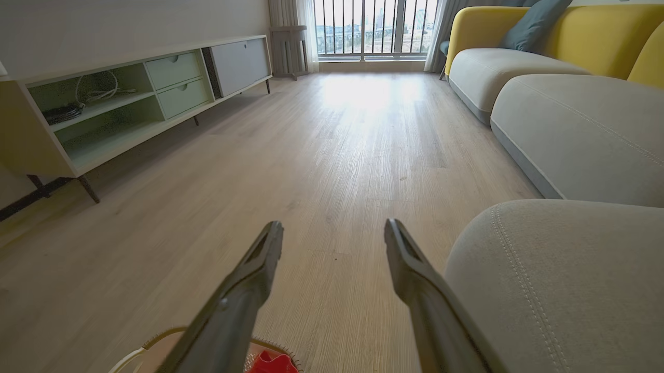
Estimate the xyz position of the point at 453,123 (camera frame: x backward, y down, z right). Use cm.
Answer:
(-165.2, -40.6, 79.1)

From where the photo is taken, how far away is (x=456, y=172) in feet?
3.763

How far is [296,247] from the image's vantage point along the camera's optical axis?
82.0 centimetres

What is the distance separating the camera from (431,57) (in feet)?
10.362

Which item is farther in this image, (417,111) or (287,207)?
(417,111)

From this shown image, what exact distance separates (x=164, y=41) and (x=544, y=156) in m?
2.280

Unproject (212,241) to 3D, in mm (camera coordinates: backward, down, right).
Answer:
(-862, 188, -399)

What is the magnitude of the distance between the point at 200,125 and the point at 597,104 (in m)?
2.162

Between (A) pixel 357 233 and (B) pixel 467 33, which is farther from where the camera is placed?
(B) pixel 467 33

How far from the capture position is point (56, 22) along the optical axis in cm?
112.7

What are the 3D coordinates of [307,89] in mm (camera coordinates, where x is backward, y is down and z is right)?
(-2673, -1009, -243)

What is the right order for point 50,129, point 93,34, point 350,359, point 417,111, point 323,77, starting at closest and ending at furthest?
1. point 350,359
2. point 50,129
3. point 93,34
4. point 417,111
5. point 323,77

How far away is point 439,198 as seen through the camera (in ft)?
3.261

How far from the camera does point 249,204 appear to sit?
3.374 ft

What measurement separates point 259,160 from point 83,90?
2.954 ft

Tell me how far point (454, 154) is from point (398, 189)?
1.465 ft

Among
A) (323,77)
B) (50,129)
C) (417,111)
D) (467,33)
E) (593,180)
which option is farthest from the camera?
(323,77)

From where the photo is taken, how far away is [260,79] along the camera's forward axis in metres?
2.341

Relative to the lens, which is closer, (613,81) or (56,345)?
(56,345)

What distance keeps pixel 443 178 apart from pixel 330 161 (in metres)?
0.538

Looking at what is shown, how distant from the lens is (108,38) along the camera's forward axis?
1.374m

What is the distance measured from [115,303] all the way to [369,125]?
59.78 inches

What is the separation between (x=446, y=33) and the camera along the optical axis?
3.015 m
